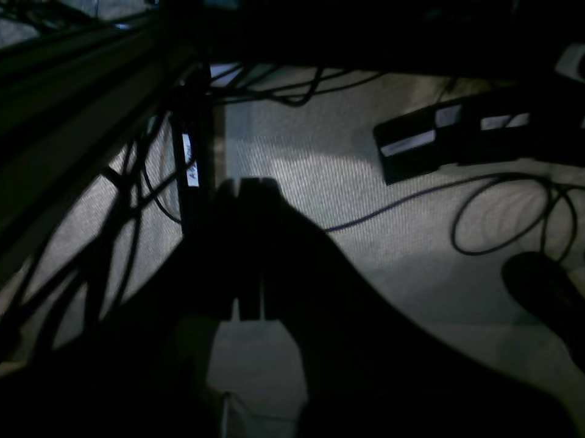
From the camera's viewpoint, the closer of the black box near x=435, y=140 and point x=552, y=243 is the black box near x=435, y=140.
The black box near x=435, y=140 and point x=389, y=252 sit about 10 inches from each other.
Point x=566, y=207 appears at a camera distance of 27 inches.
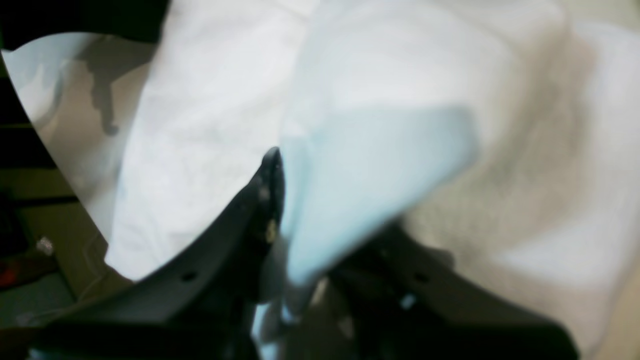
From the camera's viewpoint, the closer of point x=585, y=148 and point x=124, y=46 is point x=585, y=148.
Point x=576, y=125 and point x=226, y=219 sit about 5 inches from each other.
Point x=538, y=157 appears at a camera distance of 4 inches.
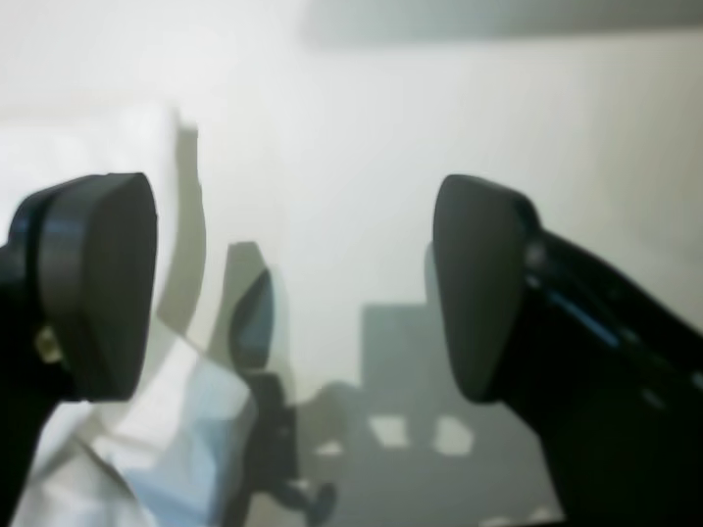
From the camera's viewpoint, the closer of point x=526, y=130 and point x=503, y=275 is point x=503, y=275.
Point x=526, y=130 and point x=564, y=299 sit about 6 inches from each other.
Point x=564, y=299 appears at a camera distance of 3 inches.
